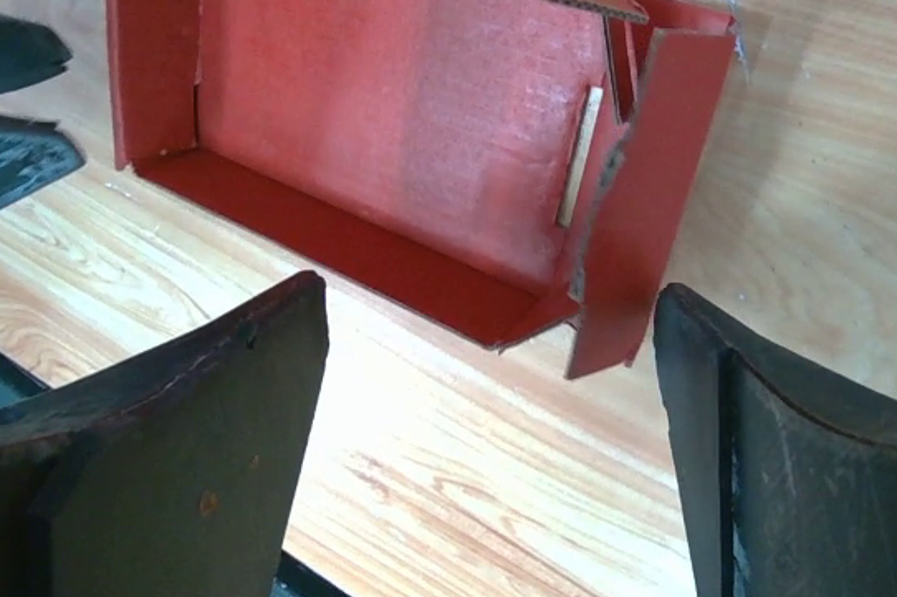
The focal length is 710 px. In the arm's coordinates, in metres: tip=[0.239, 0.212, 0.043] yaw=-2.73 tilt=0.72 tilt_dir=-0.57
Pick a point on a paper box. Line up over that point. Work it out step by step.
Paper box: pixel (399, 88)
Spot straight below the gripper: (544, 248)
Error right in the image: about -0.039 m
Error up in the image: about 0.037 m
Image right, in the arm's axes = (cos(yaw), sin(yaw)) = (cos(-2.73), sin(-2.73)) = (-0.916, -0.400)
Image up, in the arm's axes = (-sin(yaw), cos(yaw)) = (0.400, -0.916)
Move = error right * image right + error up * image up = -0.039 * (-0.916, -0.400) + 0.037 * (0.400, -0.916) = (0.051, -0.018) m
New position = tip + move = (0.239, 0.212) + (0.051, -0.018) = (0.290, 0.194) m
Length of the move = sqrt(0.051^2 + (-0.018)^2) = 0.054 m
Lined up already (within 0.02 m)? 0.054 >= 0.02, so no
